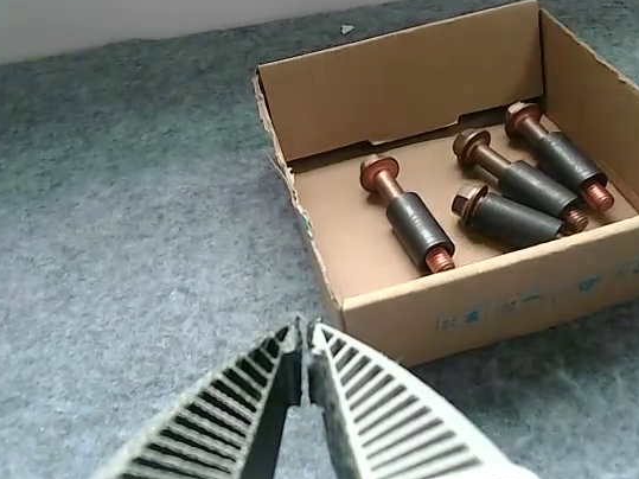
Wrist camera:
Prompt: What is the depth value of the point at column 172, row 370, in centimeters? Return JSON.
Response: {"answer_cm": 21.9}

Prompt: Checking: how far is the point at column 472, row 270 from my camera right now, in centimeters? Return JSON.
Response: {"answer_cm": 17.0}

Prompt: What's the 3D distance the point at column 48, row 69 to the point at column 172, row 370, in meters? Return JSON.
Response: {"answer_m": 0.293}

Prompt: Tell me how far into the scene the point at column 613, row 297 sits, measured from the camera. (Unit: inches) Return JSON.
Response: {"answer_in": 8.1}

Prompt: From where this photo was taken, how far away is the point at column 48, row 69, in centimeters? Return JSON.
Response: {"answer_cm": 40.4}

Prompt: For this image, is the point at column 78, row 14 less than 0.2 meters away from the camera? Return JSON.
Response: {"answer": false}

